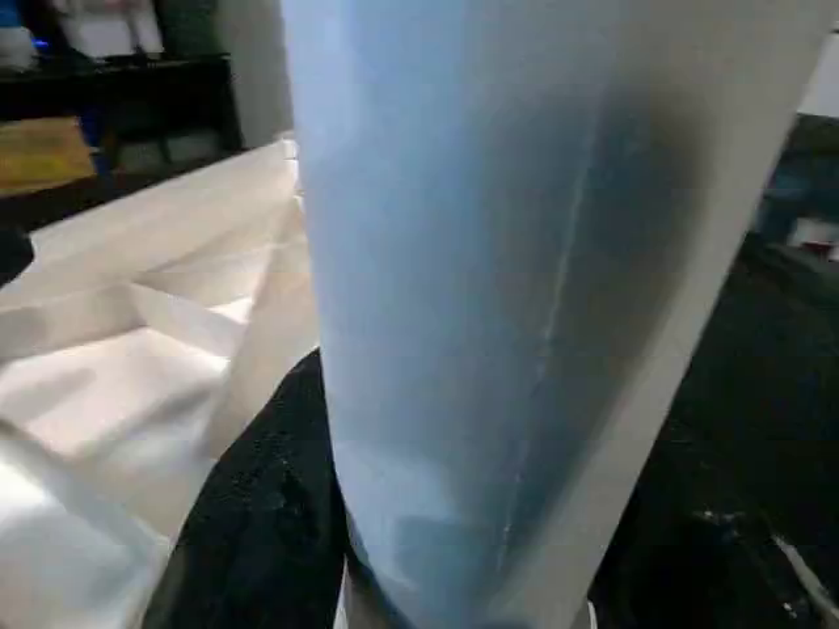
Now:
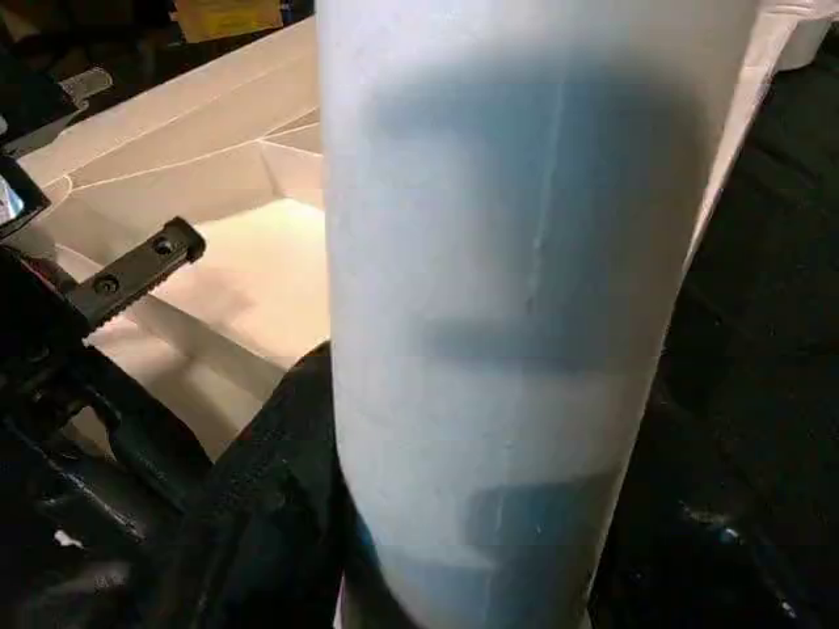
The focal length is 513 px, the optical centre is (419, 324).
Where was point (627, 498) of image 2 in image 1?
on the gripper
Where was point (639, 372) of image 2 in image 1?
on the gripper
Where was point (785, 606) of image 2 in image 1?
on the gripper
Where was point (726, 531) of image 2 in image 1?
on the gripper
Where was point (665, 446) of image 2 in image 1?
on the gripper
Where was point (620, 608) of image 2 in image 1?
on the gripper
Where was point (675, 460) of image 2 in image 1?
on the gripper
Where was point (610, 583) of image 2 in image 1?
on the gripper
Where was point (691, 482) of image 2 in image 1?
on the gripper
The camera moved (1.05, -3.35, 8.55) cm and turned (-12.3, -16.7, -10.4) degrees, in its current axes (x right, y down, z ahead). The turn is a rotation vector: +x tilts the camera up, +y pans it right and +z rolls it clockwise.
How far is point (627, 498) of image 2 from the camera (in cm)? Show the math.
In image 1: it moves with the camera, so can't triangulate
Depth: about 6.7 cm
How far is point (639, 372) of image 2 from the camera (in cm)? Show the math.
In image 1: it moves with the camera, so can't triangulate
Depth: about 5.8 cm
